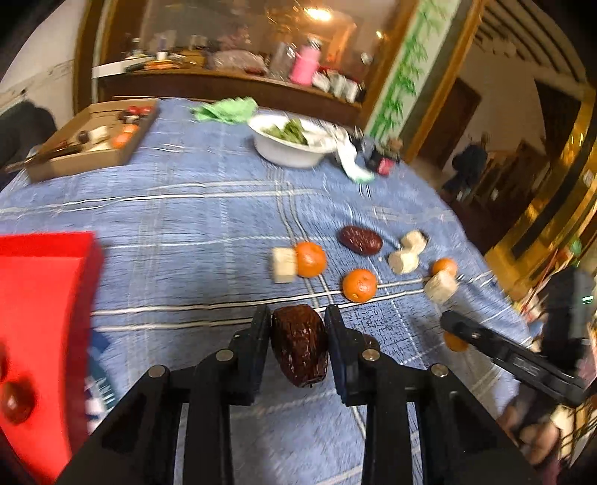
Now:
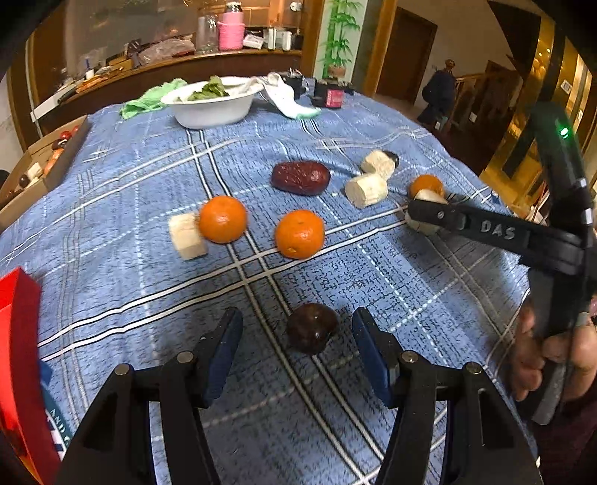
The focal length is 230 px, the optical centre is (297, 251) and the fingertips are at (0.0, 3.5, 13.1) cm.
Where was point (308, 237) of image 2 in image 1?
[368, 290]
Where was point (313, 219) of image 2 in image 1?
[373, 278]
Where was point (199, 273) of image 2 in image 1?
[284, 295]
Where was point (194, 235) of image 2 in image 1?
[291, 268]
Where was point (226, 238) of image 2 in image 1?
[308, 275]
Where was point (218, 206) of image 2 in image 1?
[310, 251]
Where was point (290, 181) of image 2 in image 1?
[354, 242]
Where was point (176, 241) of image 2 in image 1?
[277, 269]
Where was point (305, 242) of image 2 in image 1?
[366, 293]
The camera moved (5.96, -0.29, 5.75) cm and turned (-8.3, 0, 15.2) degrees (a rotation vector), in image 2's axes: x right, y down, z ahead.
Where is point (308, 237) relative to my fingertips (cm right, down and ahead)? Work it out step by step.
In image 1: (368, 290)
Lens distortion: small
With the camera's turn undone = (368, 290) rotated by (8.3, 0, -15.2) degrees = (371, 237)
Parallax in x = 371 - 308 = 63 px
Pixels from centre = 371 - 297 = 74 px
Depth = (focal length × move right - pixels from centre × move ahead) / parallax = (230 × 5.96 - 74 × 5.75) / 63 = (1370.8 - 425.5) / 63 = 945.3 / 63 = 15.0 cm
Right of the camera = (x - centre x) × depth / focal length = (308 - 297) × 15.0 / 230 = 0.7 cm
Down from the camera = (y - centre y) × depth / focal length = (237 - 251) × 15.0 / 230 = -0.9 cm
Offset = (right, down, depth) - fingertips = (0.7, -0.9, 15.0) - (0.0, 3.5, 13.1) = (0.7, -4.4, 1.9) cm
Would the fingertips close on that exact spot? no
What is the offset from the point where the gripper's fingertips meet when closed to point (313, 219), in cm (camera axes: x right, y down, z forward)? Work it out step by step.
In image 1: (373, 278)
Lens distortion: too large to triangulate
Depth ≈ 14.7 cm
Right of the camera = (x - centre x) × depth / focal length = (313 - 297) × 14.7 / 230 = 1.0 cm
Down from the camera = (y - centre y) × depth / focal length = (219 - 251) × 14.7 / 230 = -2.0 cm
Offset = (right, down, depth) - fingertips = (1.0, -2.0, 14.7) - (0.0, 3.5, 13.1) = (1.0, -5.5, 1.6) cm
Would the fingertips close on that exact spot? no
